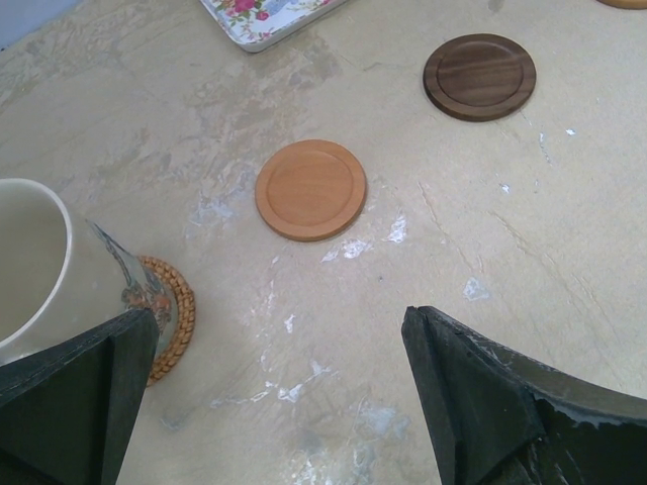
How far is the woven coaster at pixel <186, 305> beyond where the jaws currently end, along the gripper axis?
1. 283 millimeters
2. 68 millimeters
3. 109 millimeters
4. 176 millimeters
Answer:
3.
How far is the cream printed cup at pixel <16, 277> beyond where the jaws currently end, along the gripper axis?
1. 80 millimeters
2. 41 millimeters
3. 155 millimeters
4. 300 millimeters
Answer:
1.
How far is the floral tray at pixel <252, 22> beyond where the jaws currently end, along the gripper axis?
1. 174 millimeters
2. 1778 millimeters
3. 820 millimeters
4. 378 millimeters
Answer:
4.
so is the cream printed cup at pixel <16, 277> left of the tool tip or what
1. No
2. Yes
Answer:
2.
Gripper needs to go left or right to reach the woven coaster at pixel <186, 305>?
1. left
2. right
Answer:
1.
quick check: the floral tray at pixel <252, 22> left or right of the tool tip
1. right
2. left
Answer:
2.
